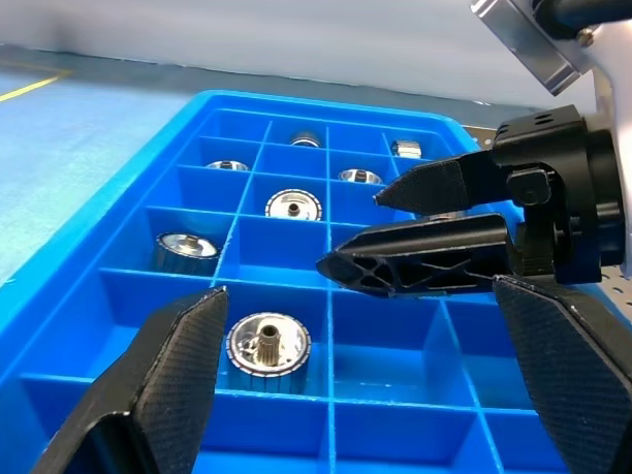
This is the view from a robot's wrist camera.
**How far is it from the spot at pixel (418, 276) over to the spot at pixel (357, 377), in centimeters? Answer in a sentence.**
Measured in 3D, the distance from the spot at pixel (418, 276) to the spot at pixel (357, 377) is 7 cm.

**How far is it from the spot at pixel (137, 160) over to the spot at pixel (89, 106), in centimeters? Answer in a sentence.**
Measured in 3D, the distance from the spot at pixel (137, 160) to the spot at pixel (89, 106) is 32 cm.

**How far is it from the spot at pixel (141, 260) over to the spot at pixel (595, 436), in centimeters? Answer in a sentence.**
Measured in 3D, the distance from the spot at pixel (141, 260) to the spot at pixel (595, 436) is 21 cm.

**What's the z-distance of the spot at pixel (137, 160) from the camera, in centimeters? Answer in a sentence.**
From the lens, the spot at pixel (137, 160) is about 24 cm away.

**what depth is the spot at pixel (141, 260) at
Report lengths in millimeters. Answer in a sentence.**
In this image, the depth of the spot at pixel (141, 260) is roughly 220 mm.

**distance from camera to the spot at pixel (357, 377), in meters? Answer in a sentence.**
The camera is separated from the spot at pixel (357, 377) by 0.19 m.

